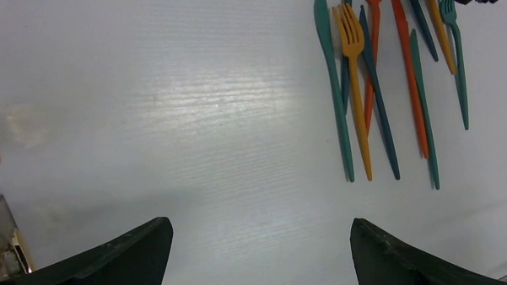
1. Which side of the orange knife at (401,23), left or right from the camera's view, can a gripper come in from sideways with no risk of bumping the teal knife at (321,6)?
Right
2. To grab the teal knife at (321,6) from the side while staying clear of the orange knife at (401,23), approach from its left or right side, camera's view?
Left
